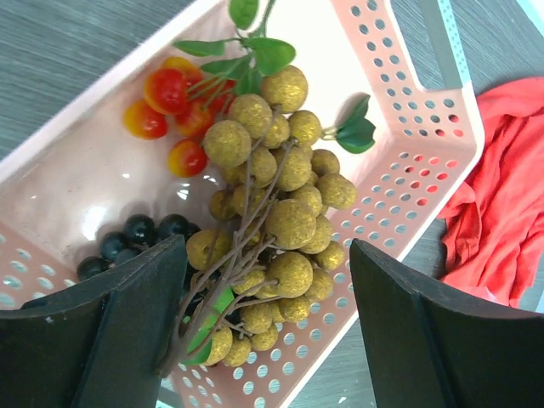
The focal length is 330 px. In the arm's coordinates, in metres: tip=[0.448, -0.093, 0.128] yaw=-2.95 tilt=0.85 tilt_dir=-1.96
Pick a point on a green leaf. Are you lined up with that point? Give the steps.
Green leaf: pixel (199, 48)
Spot straight below the gripper: (243, 230)
Offset right in the picture ≈ -0.006 m
Offset up in the picture ≈ 0.093 m
Picture right, in the arm's axes = (cos(yaw), sin(yaw)) = (cos(-2.95), sin(-2.95)) = (-0.982, -0.190)
Picture up, in the arm's axes = (-sin(yaw), cos(yaw)) = (0.190, -0.982)
Move = offset right · picture right + offset up · picture up = -0.006 · (-0.982, -0.190) + 0.093 · (0.190, -0.982) = (0.024, -0.090) m
Target = tip + move = (0.448, -0.093) + (0.024, -0.090) = (0.472, -0.183) m
Length of the move = √(0.024² + (-0.090)²) = 0.093 m
Lined up (within 0.02 m)? 0.093 ≥ 0.02, so no
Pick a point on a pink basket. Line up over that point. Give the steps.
Pink basket: pixel (80, 176)
Spot straight below the gripper: (243, 230)
Offset right in the picture ≈ -0.067 m
Offset up in the picture ≈ 0.022 m
Picture right, in the arm's axes = (cos(yaw), sin(yaw)) = (cos(-2.95), sin(-2.95)) = (-0.982, -0.190)
Picture up, in the arm's axes = (-sin(yaw), cos(yaw)) = (0.190, -0.982)
Move = offset right · picture right + offset up · picture up = -0.067 · (-0.982, -0.190) + 0.022 · (0.190, -0.982) = (0.070, -0.009) m
Target = tip + move = (0.448, -0.093) + (0.070, -0.009) = (0.518, -0.102) m
Length of the move = √(0.070² + (-0.009)²) = 0.071 m
Lined up to begin with (within 0.02 m)? 0.071 ≥ 0.02, so no
